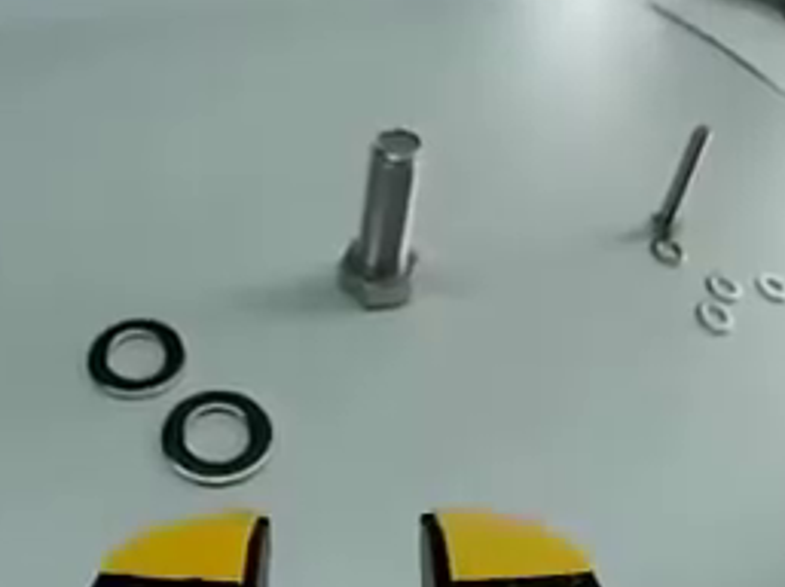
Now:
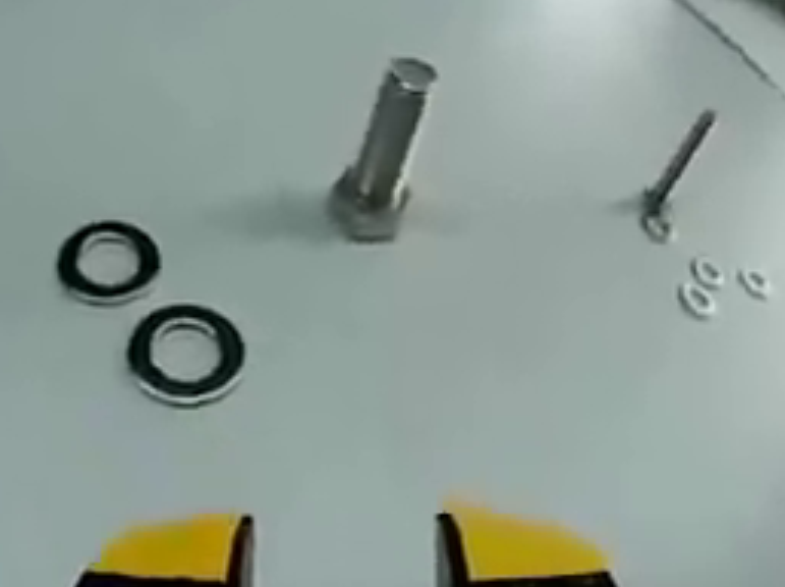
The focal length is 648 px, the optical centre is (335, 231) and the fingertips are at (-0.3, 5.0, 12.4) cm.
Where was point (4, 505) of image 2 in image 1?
out of view
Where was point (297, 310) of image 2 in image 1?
[321, 385]
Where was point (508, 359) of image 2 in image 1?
[529, 404]
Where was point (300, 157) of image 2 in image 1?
[306, 234]
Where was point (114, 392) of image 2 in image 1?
[150, 479]
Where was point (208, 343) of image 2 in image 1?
[237, 425]
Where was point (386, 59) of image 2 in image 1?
[374, 134]
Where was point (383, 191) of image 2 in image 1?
[389, 259]
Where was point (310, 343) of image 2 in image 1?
[336, 415]
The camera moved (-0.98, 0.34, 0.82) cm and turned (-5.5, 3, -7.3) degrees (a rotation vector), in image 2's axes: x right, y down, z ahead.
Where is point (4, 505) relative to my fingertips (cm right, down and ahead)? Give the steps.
In image 1: out of view, so can't triangulate
Estimated depth ≈ 14.8 cm
Right of the camera ≈ -9.0 cm
Down from the camera ≈ 7.4 cm
From the fingertips = (right, down, depth) - fingertips = (-9.0, 7.4, 14.8) - (-0.3, 5.0, 12.4) = (-8.7, 2.4, 2.4) cm
Would the fingertips close on that exact spot? no
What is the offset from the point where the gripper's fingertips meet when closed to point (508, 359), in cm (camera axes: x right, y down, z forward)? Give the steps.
In image 1: (529, 404)
Lens distortion: too large to triangulate
Estimated depth ≈ 22.1 cm
Right of the camera ≈ 6.1 cm
Down from the camera ≈ 4.5 cm
From the fingertips = (right, down, depth) - fingertips = (6.1, 4.5, 22.1) - (-0.3, 5.0, 12.4) = (6.4, -0.5, 9.7) cm
Would the fingertips close on that exact spot? no
